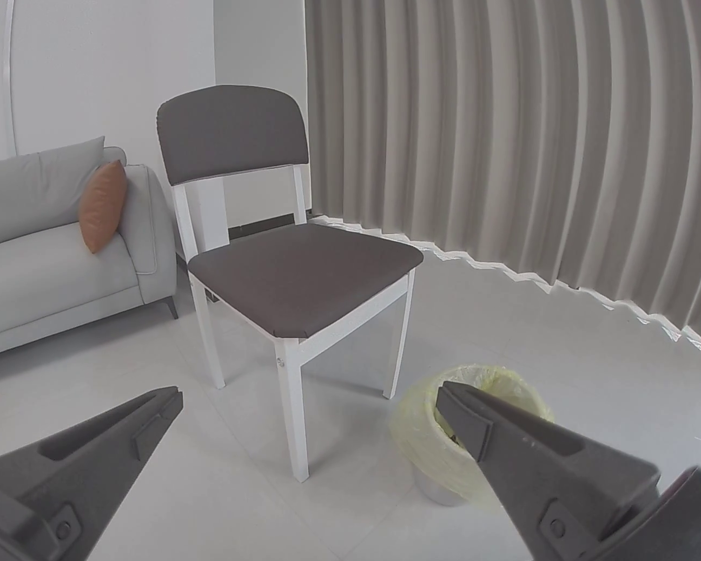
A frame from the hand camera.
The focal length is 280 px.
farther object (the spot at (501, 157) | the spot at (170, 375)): the spot at (501, 157)
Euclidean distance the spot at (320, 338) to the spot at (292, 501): 0.395 m
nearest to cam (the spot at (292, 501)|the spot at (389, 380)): the spot at (292, 501)
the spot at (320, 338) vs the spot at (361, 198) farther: the spot at (361, 198)
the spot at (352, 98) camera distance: 1.762 m
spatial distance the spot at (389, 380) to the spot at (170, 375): 0.678 m
